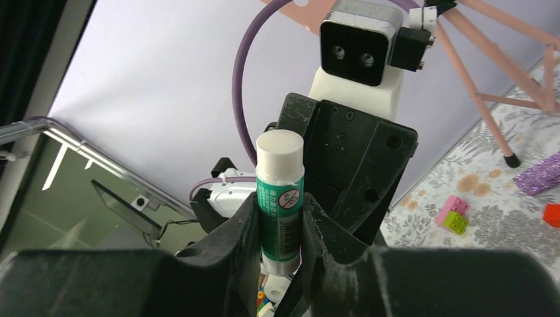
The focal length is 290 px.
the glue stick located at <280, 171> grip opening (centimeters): 1.8
